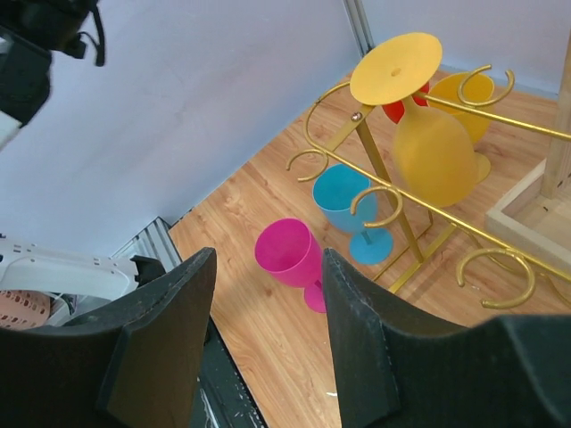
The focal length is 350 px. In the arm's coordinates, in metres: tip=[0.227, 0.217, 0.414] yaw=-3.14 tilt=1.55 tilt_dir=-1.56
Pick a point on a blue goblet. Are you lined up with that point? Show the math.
Blue goblet: pixel (335, 187)
Where the gripper would land if lowered vertically: (408, 410)
Offset right in the image ≈ -0.027 m
Offset up in the image ≈ 0.275 m
Image right, in the arm's axes = (cos(yaw), sin(yaw)) = (cos(-3.14), sin(-3.14)) = (-1.000, -0.002)
Image up, in the arm's axes = (-sin(yaw), cos(yaw)) = (0.002, -1.000)
Move = offset right * image right + offset up * image up = -0.027 * (-1.000, -0.002) + 0.275 * (0.002, -1.000) = (0.028, -0.275) m
New position = tip + move = (0.227, 0.217) + (0.028, -0.275) = (0.255, -0.058) m
Length of the move = sqrt(0.028^2 + (-0.275)^2) = 0.276 m
Lined up (within 0.02 m)? 0.276 >= 0.02, so no
